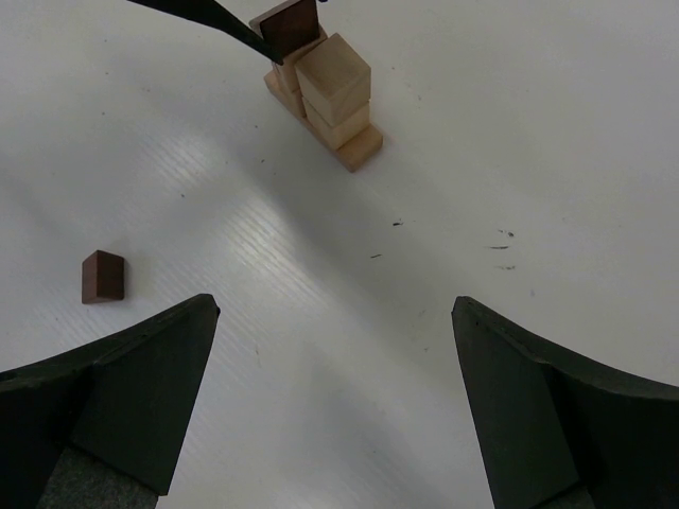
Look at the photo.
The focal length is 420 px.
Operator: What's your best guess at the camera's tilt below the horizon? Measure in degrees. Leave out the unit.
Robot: 79
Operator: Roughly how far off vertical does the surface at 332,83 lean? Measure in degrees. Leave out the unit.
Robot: 87
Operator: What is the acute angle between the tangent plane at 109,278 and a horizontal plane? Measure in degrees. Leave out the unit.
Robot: 78
